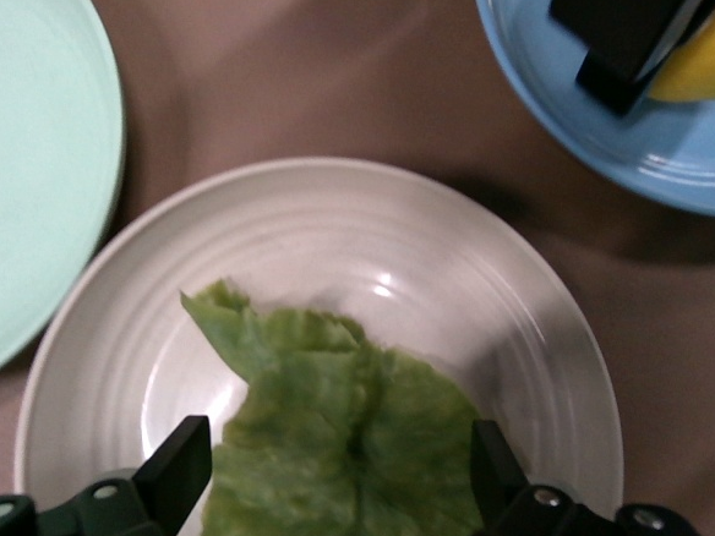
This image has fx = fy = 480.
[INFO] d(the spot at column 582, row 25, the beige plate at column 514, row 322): 9.4 cm
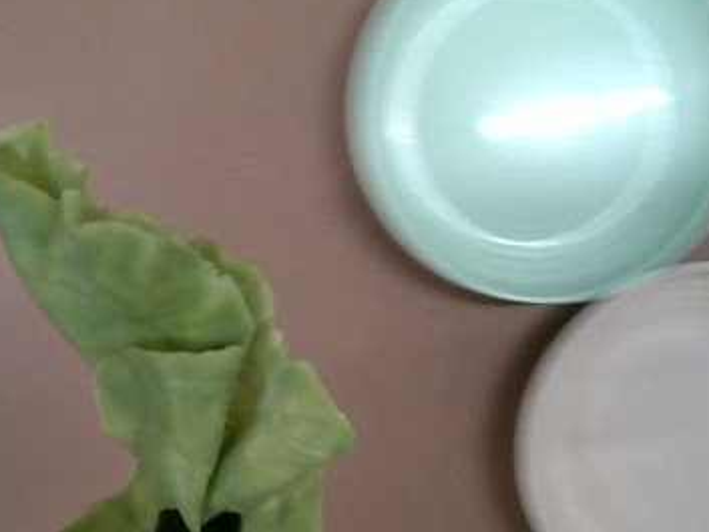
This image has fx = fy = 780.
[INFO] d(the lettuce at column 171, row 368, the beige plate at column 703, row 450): 39.6 cm
